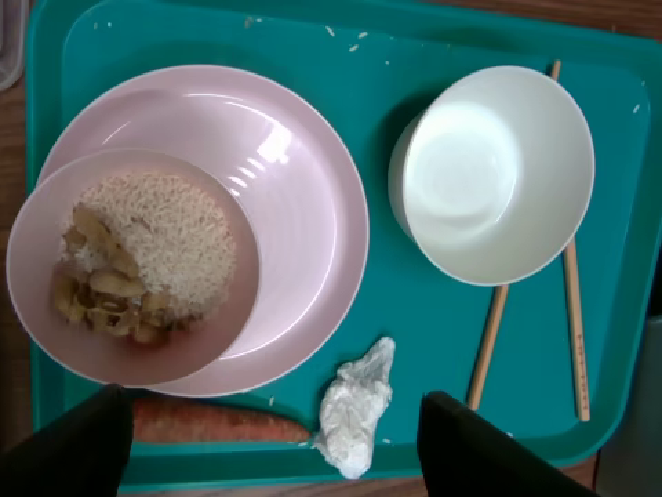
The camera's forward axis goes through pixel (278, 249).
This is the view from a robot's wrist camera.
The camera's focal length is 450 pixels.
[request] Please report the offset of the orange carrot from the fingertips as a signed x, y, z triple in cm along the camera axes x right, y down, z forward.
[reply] (-6.0, 6.5, 16.5)
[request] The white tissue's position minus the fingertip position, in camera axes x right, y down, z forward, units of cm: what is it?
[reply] (5.4, 5.7, 19.2)
